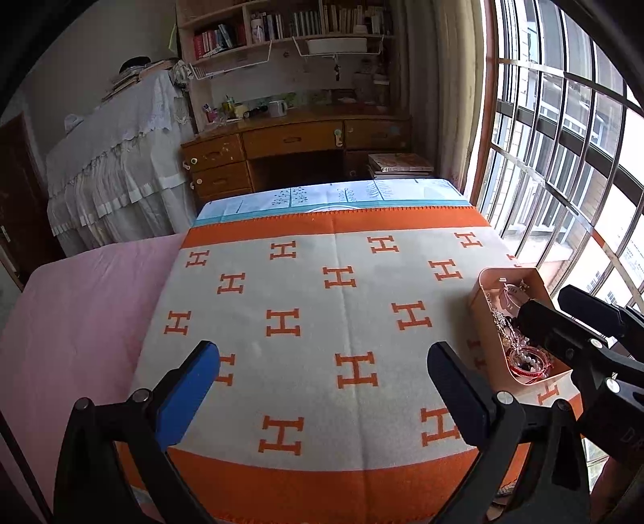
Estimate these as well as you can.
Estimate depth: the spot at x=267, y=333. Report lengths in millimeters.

316mm.

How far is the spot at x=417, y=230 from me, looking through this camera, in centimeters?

43.7cm.

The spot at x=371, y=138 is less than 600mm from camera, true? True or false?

False.

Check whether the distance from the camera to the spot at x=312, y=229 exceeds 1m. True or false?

False.

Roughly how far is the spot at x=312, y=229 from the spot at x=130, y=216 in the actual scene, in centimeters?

136.2cm.

